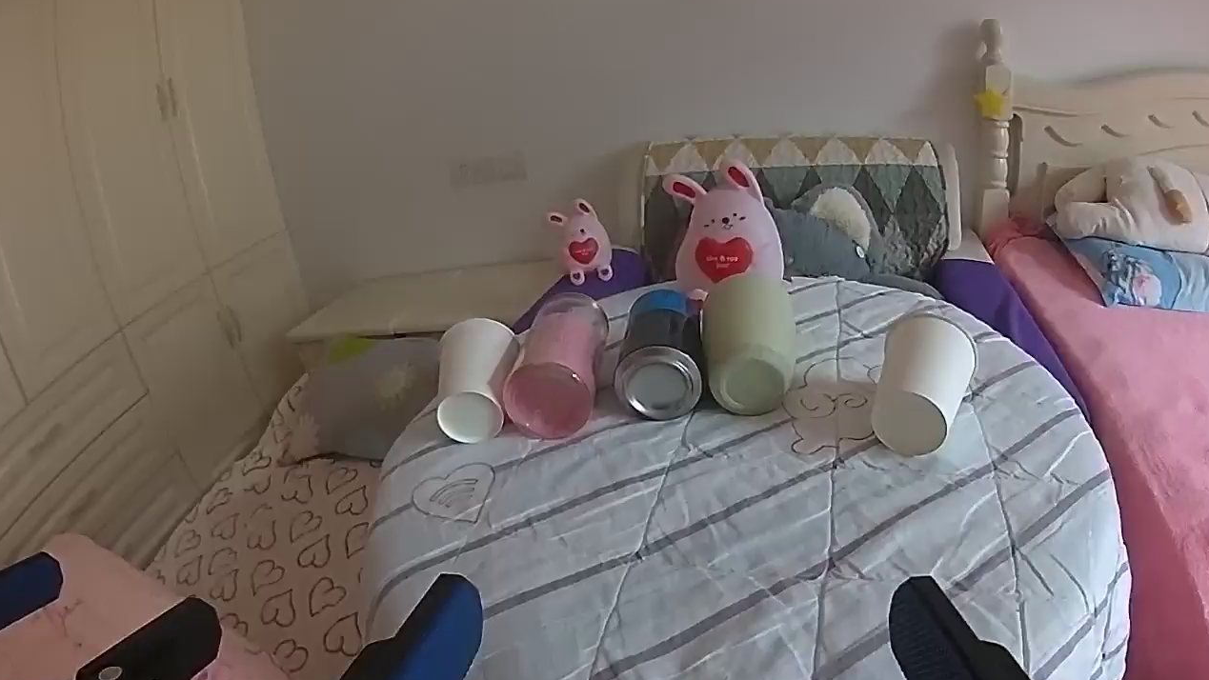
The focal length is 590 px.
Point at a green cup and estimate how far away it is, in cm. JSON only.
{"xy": [745, 314], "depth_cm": 42.6}
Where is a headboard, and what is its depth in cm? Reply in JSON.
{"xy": [1031, 116], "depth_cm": 101.4}
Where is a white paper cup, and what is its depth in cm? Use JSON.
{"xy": [475, 349], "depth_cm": 43.3}
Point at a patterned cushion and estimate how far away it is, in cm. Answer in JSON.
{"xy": [898, 177], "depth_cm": 108.1}
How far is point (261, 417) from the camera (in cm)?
166.6
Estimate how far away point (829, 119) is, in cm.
118.4
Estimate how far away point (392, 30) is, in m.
1.224
